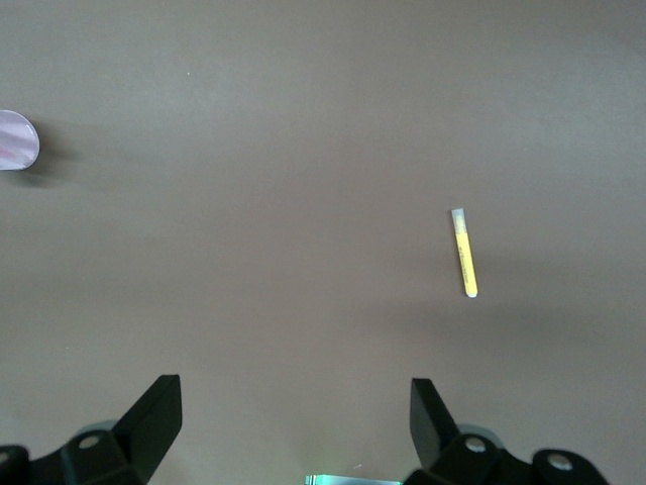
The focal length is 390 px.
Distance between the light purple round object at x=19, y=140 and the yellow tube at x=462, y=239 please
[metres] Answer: 0.622 m
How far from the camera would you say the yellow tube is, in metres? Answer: 0.553 m
